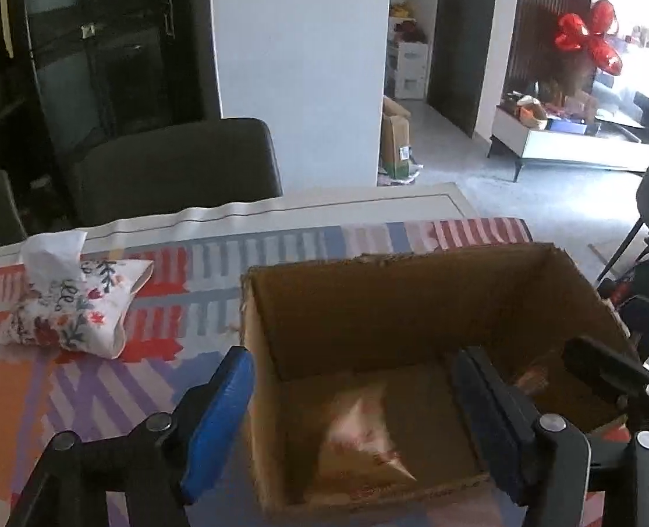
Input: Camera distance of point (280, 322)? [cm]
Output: About 25.1cm.
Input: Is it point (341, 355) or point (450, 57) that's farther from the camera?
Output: Point (450, 57).
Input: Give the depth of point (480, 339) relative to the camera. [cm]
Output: About 30.7cm.
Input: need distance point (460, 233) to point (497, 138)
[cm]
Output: About 204.3cm.
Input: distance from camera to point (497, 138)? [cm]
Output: About 209.1cm.
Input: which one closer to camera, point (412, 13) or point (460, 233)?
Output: Point (460, 233).
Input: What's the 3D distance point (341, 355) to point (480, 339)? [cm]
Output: About 13.2cm.
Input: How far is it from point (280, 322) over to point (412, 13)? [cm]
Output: About 383.0cm.
